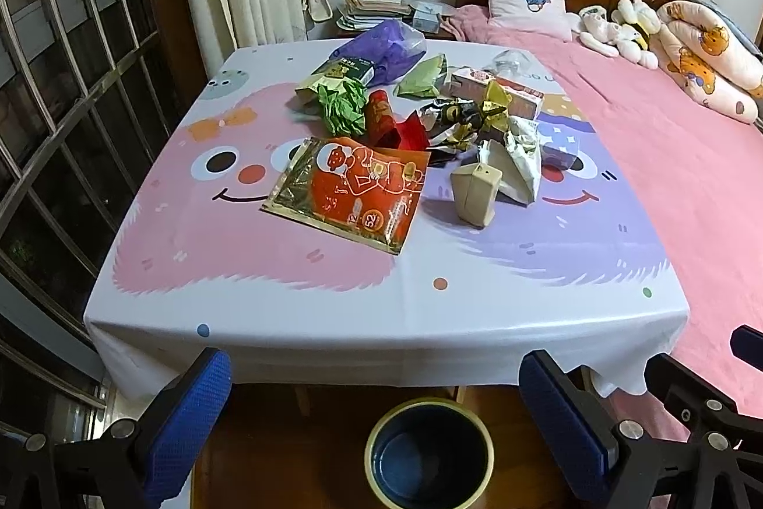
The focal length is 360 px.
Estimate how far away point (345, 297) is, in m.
0.321
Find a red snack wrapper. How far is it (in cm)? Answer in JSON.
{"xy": [359, 194], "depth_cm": 36.7}
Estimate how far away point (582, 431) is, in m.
0.071
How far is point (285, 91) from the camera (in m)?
0.561
